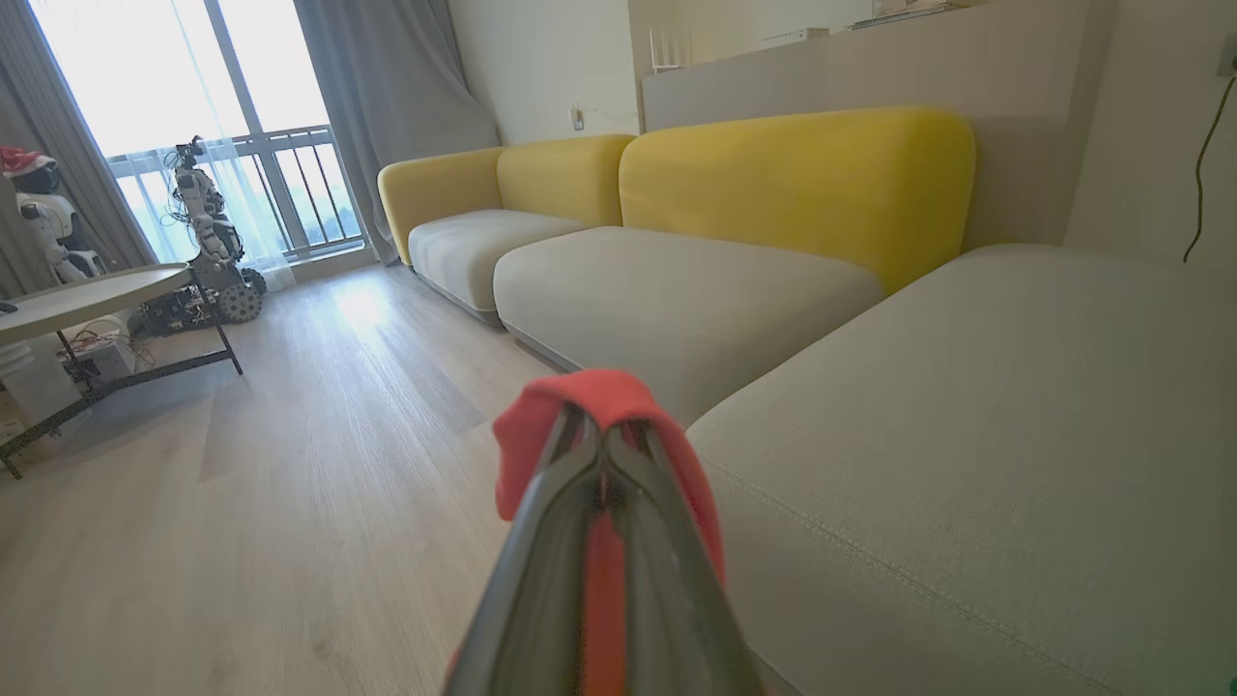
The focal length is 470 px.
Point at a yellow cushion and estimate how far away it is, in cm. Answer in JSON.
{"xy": [839, 185], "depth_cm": 116.4}
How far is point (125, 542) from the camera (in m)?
1.077
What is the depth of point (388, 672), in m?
0.729
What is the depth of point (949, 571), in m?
0.399
